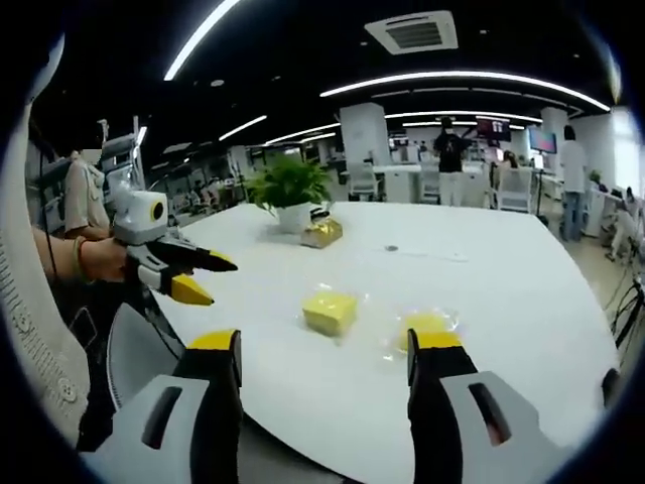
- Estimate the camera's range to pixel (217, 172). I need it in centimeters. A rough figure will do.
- 516 cm
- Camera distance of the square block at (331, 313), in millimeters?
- 375 mm
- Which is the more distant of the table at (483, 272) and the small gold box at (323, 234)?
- The small gold box
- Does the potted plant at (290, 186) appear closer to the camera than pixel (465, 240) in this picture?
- No
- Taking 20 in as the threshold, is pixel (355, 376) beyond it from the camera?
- No
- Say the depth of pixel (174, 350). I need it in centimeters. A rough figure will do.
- 31 cm
